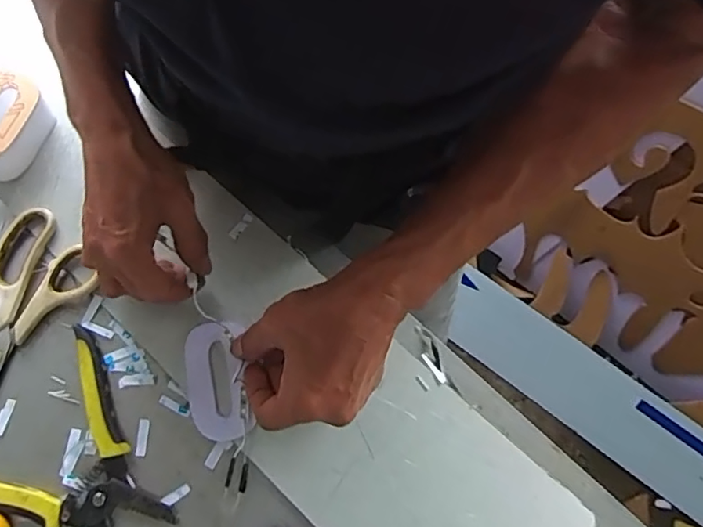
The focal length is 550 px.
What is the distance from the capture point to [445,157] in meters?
0.421

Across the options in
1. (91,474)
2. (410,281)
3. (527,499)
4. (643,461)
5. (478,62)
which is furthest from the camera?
(643,461)

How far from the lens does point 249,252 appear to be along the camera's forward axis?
1.487 ft

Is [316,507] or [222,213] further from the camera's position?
[222,213]

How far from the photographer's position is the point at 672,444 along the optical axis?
49.03 inches

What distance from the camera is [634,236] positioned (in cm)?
110.4

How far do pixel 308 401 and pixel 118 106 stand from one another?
218mm

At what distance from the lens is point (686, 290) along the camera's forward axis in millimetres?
1122

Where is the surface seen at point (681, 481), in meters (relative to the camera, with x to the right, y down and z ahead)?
(0.617, 0.410, 1.238)

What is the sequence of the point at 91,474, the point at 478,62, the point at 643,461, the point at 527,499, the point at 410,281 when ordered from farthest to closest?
the point at 643,461 → the point at 527,499 → the point at 91,474 → the point at 410,281 → the point at 478,62

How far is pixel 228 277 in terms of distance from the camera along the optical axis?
1.457 feet

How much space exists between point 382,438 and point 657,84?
28.8 centimetres

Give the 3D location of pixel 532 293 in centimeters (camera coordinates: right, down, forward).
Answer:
(36.0, 5.3, 123.0)

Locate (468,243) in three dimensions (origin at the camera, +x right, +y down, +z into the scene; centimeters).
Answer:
(6.7, -1.4, 34.8)

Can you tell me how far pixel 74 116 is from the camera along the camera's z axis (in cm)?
33.0

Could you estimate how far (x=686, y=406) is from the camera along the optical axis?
124.3 centimetres

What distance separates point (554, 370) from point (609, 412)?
12.6 centimetres

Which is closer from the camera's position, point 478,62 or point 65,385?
point 478,62

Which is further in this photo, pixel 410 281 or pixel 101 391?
pixel 101 391

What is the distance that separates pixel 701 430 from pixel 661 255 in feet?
1.234

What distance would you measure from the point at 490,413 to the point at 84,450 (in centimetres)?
30.2

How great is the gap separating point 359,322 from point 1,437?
0.278 m

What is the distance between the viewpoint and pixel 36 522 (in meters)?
0.377
